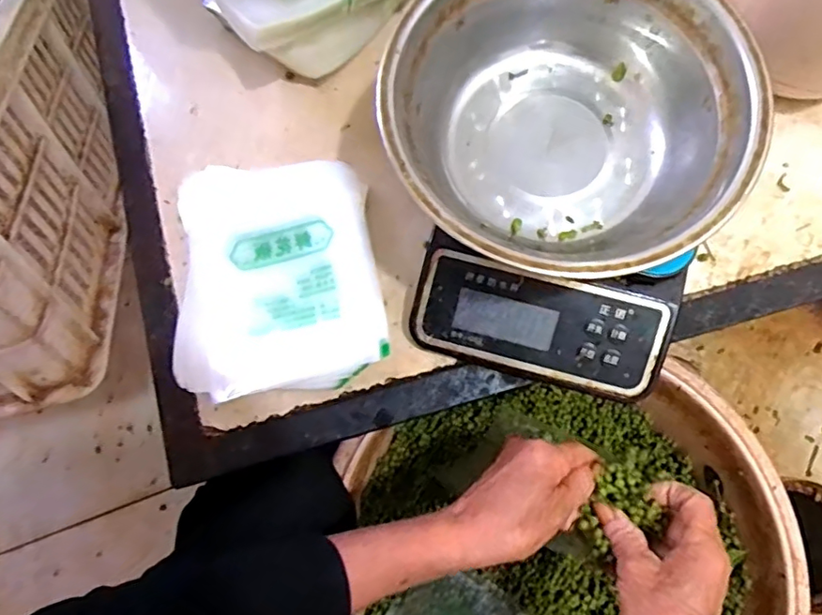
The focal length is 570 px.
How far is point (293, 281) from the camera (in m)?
0.343
